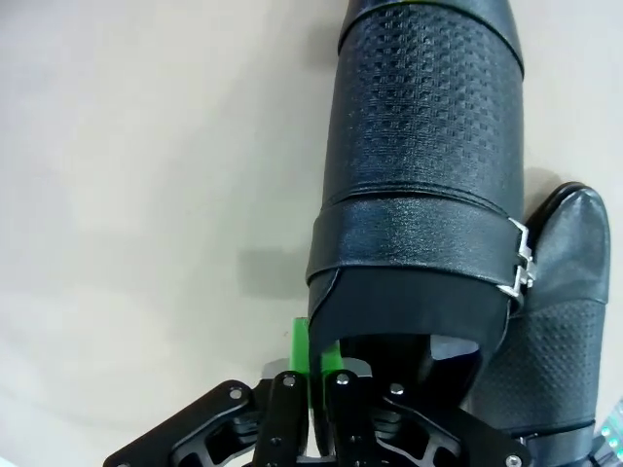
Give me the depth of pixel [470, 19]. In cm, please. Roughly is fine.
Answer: 11
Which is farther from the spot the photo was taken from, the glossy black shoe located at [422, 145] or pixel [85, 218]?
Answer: pixel [85, 218]
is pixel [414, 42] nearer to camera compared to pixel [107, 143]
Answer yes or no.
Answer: Yes
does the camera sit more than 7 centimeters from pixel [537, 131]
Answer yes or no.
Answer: Yes
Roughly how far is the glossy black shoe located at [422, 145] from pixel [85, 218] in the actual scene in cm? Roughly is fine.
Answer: 19
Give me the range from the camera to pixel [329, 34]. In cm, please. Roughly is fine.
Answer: 15
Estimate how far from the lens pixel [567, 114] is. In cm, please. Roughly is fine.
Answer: 16
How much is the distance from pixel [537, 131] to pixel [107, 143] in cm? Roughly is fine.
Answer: 24
